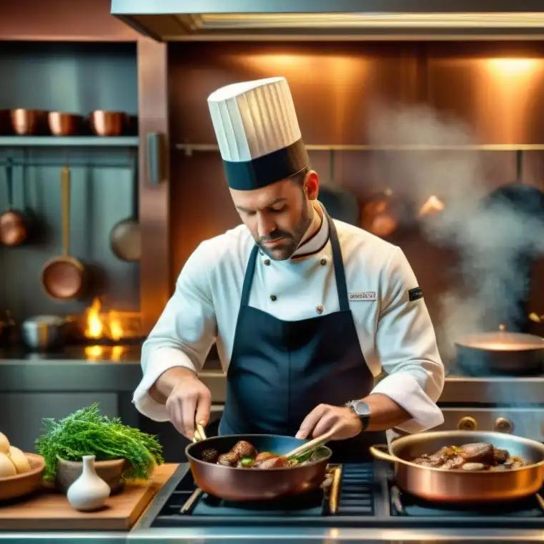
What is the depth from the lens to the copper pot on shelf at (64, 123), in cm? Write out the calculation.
Opposite edges: (47, 122), (81, 122)
Real size across the line of sight ~ 14.4 cm
Size in the image = 81 - 47 = 34 px
Focal length ~ 910 px
Distance = focal length * real size / size in the image = 910 * 14.4 / 34 = 385.4 cm
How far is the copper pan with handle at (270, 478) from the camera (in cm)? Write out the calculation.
Opposite edges: (185, 455), (331, 455)
Real size across the line of sight ~ 29.1 cm
Size in the image = 331 - 185 = 146 px
Distance = focal length * real size / size in the image = 910 * 29.1 / 146 = 181.4 cm
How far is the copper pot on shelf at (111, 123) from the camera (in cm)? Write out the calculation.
Opposite edges: (90, 121), (127, 121)
Real size across the line of sight ~ 15.6 cm
Size in the image = 127 - 90 = 37 px
Distance = focal length * real size / size in the image = 910 * 15.6 / 37 = 383.7 cm
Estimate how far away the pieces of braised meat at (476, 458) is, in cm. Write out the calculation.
Opposite edges: (414, 462), (522, 459)
Real size across the line of sight ~ 22.7 cm
Size in the image = sqrt((522 - 414)**2 + (462 - 459)**2) = 108 px
Distance = focal length * real size / size in the image = 910 * 22.7 / 108 = 191.3 cm
